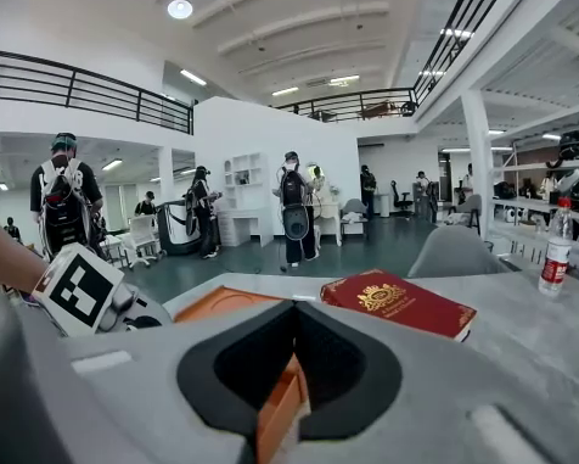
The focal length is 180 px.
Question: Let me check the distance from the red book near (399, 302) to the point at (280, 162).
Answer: Roughly 3.68 m.

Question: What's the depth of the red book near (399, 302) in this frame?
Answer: Roughly 0.31 m.

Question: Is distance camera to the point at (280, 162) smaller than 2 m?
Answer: No.

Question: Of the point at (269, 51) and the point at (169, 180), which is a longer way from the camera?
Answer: The point at (269, 51).

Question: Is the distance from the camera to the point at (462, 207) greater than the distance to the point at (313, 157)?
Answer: No.

